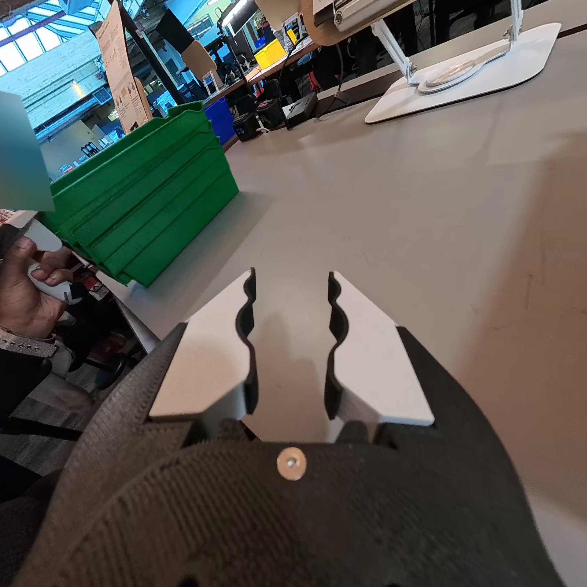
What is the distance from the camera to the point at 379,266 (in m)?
0.224

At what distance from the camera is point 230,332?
0.289 ft

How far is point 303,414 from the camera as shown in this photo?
0.174 m

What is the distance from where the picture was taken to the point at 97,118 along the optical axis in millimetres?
4908

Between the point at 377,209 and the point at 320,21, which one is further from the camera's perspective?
the point at 320,21

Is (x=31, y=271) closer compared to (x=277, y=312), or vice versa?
(x=277, y=312)

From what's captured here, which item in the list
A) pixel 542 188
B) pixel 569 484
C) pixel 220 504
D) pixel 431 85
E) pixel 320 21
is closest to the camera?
pixel 220 504

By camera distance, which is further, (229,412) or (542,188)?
(542,188)

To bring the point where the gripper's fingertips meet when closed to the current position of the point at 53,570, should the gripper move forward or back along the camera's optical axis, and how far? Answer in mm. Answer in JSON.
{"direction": "back", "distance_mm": 113}

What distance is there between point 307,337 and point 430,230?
0.480ft

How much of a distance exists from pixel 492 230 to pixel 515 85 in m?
0.252

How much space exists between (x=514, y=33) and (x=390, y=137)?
0.188 meters

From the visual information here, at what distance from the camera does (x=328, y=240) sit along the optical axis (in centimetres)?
28.1

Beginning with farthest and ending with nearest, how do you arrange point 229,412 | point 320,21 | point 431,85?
1. point 431,85
2. point 320,21
3. point 229,412

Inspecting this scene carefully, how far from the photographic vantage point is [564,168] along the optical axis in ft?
0.651

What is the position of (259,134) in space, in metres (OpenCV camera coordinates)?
(-0.102, -0.477, 0.738)

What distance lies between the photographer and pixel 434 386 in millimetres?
70

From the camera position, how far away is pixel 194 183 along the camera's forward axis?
427 millimetres

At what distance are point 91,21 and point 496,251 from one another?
743.1 centimetres

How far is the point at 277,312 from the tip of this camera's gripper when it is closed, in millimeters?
103

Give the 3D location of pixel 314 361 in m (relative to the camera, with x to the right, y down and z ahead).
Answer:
(0.017, 0.054, 0.196)

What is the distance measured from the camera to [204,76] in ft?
7.603

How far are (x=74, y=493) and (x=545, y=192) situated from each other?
30.5 centimetres

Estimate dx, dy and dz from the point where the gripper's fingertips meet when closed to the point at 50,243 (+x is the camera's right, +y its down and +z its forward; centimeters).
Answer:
(-35.1, -5.8, 20.3)

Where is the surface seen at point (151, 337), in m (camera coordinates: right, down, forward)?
(-0.194, 0.060, 0.337)

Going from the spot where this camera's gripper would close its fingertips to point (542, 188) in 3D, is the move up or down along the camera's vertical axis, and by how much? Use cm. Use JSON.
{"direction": "up", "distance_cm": 6.9}

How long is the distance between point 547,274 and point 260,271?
252mm
